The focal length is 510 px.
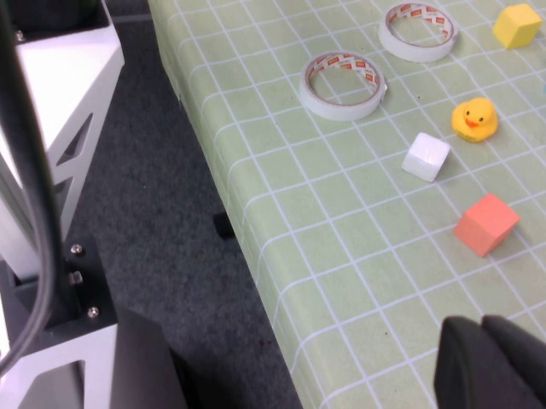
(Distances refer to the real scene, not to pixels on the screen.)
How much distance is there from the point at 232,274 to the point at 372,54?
0.70 m

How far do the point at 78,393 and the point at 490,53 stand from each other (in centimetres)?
57.6

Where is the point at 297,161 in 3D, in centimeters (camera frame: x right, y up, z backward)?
(3.2, 5.1, -53.4)

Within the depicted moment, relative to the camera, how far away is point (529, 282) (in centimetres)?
47.0

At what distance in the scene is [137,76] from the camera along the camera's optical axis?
5.001 feet

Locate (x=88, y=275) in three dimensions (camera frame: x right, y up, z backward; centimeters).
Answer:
(-12.6, -4.6, -36.8)

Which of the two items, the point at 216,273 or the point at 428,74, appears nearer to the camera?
the point at 428,74

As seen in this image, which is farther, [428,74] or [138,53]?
[138,53]

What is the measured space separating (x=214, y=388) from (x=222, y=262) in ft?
0.94

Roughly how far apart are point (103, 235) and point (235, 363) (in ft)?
1.47

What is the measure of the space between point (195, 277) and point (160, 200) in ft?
0.77

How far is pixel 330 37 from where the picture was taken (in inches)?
24.89

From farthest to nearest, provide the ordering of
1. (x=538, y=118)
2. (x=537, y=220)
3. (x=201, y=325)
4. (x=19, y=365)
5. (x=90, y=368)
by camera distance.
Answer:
1. (x=201, y=325)
2. (x=538, y=118)
3. (x=537, y=220)
4. (x=90, y=368)
5. (x=19, y=365)

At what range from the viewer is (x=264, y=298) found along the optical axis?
0.52 metres

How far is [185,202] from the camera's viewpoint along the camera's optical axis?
130.3 centimetres

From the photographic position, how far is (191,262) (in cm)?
121.5

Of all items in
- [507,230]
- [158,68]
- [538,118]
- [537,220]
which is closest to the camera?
[507,230]

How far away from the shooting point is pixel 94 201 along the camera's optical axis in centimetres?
129.8

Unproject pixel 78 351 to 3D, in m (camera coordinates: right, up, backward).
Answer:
(-0.127, -0.096, -0.352)

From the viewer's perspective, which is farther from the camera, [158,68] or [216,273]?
[158,68]

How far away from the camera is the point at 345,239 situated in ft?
1.60

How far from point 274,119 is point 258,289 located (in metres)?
0.18

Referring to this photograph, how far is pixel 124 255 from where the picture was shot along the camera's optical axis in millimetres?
1220
